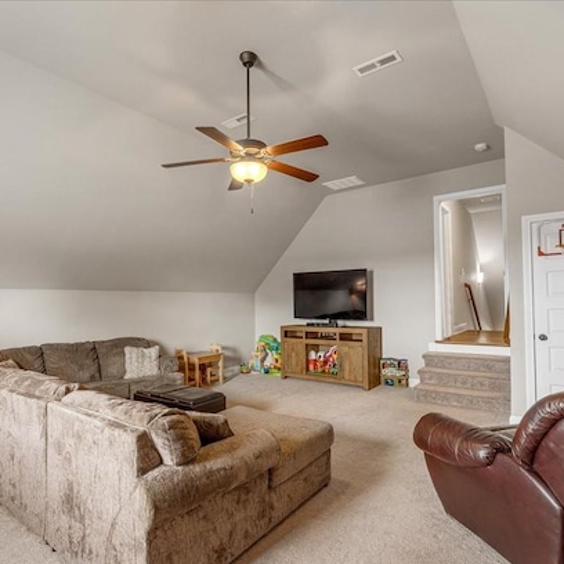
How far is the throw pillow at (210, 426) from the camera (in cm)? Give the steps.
Edge pixels: (189, 411), (205, 446)
True size ~ 20.9 cm
Apparent size = sqrt((205 - 189)**2 + (446 - 411)**2) = 38 px
Focal length ~ 380 px
Distance from the camera = focal length * true size / apparent size = 380 * 20.9 / 38 = 209.0 cm
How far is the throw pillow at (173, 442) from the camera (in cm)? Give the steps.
Edge pixels: (164, 414), (188, 463)
True size ~ 24.0 cm
Apparent size = sqrt((188 - 164)**2 + (463 - 414)**2) = 55 px
Distance from the camera = focal length * true size / apparent size = 380 * 24.0 / 55 = 165.8 cm
